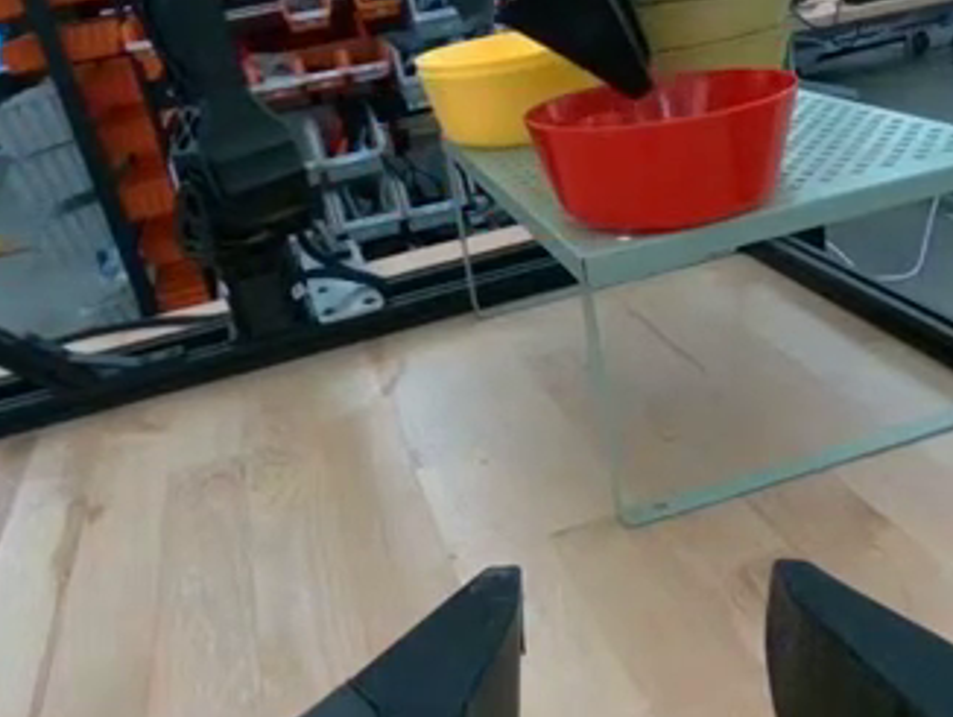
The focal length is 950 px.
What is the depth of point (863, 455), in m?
0.47
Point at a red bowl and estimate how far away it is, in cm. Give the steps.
Pixel: (662, 165)
Edges: (547, 174), (783, 133)
Span in pixels = sqrt((783 - 547)^2 + (174 - 133)^2) = 240 px
Actual span: about 10.0 cm
Depth = focal length * actual span / span in pixels = 950 * 10.0 / 240 = 39.6 cm
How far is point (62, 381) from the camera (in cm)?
66.7
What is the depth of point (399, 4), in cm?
208.0
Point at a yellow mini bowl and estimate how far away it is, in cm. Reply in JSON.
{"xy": [492, 77], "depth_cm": 55.5}
